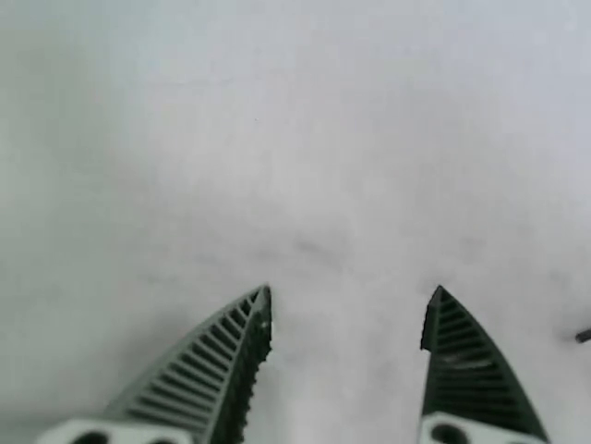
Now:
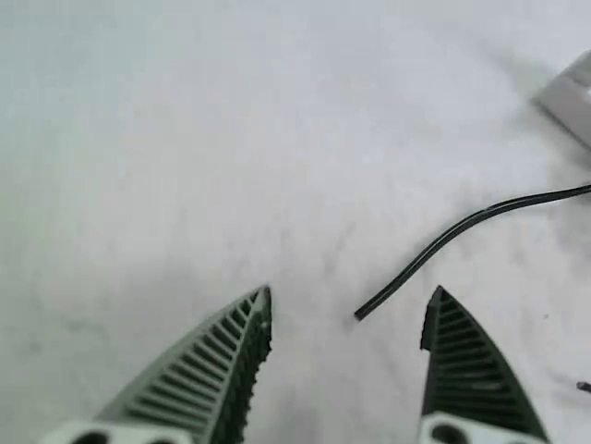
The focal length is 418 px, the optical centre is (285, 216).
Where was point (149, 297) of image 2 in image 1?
[373, 243]
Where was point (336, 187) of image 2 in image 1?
[588, 198]
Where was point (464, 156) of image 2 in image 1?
out of view
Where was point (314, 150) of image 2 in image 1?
[578, 150]
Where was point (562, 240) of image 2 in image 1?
out of view
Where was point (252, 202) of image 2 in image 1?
[499, 183]
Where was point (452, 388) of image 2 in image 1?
on the gripper
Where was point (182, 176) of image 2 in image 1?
[436, 131]
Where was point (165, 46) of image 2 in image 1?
out of view
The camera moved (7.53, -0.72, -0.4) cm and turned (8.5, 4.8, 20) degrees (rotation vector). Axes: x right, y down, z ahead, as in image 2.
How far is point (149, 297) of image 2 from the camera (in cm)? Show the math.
Same point in image 1: (373, 243)
Lens distortion: small
Corrected for the turn = (373, 243) rotated by (-8.5, -4.8, -20) degrees = (353, 278)
Disparity in x = 353 − 149 = 204 px
Pixels from centre = 353 − 285 = 68 px
Depth = (focal length × move right − pixels from centre × move ahead) / disparity = (418 × 7.53 − 68 × (-0.4)) / 204 = (3147.54 − (-27.2)) / 204 = 3174.74 / 204 = 15.6 cm
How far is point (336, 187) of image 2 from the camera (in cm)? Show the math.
Same point in image 1: (588, 198)
Lens distortion: small
Corrected for the turn = (588, 198) rotated by (-8.5, -4.8, -20) degrees = (523, 168)
Disparity in x = 523 − 336 = 187 px
Pixels from centre = 523 − 285 = 238 px
Depth = (focal length × move right − pixels from centre × move ahead) / disparity = (418 × 7.53 − 238 × (-0.4)) / 187 = (3147.54 − (-95.2)) / 187 = 3242.74 / 187 = 17.3 cm
